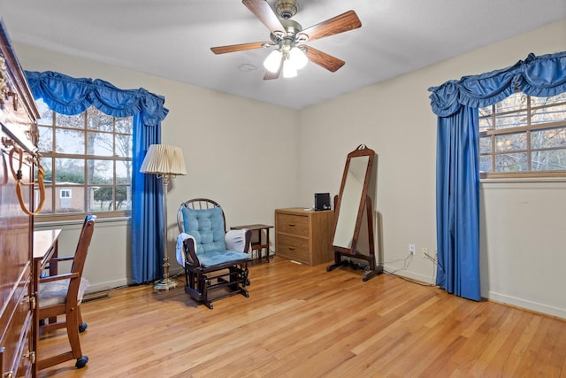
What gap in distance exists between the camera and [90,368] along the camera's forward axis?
1.73 metres

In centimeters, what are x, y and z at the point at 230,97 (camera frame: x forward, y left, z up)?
(406, 78, 134)

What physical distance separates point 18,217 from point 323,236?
11.2 ft

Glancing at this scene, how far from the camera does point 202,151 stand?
3787 millimetres

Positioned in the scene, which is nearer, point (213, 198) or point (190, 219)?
point (190, 219)

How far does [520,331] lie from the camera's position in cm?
213

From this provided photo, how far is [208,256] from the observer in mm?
2945

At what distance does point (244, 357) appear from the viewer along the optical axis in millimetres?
1833

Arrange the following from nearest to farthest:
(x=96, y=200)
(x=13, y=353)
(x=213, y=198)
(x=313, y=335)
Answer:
(x=13, y=353), (x=313, y=335), (x=96, y=200), (x=213, y=198)

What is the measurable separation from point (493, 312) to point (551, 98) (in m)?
1.98

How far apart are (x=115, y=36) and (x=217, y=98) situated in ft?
5.05

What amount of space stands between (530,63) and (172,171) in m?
3.46

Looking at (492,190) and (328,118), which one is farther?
(328,118)

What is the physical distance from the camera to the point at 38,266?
1.45 m

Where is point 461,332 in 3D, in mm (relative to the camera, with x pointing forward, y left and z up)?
(2119, -1372, -1103)

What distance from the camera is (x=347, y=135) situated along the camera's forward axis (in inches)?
163

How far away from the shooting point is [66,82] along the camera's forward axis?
8.89 ft

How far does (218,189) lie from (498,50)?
3529 millimetres

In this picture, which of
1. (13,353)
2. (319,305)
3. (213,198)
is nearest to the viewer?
(13,353)

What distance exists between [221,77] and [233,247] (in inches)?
82.2

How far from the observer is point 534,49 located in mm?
2443

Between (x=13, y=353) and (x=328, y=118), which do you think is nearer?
(x=13, y=353)

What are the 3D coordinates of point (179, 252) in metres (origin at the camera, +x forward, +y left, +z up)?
(2.81, 1.06, -0.65)
